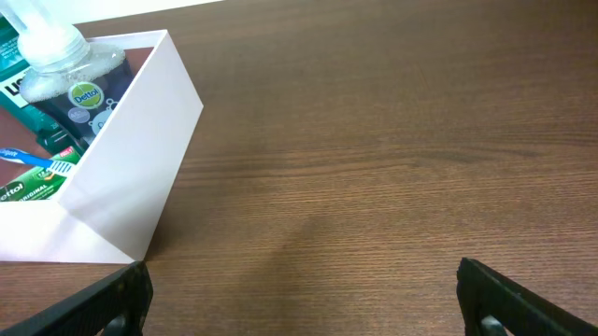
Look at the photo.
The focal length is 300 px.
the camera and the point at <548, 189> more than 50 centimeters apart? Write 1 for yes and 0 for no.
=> 0
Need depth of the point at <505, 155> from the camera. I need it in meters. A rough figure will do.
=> 0.25
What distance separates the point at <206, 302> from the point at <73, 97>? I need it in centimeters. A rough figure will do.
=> 19
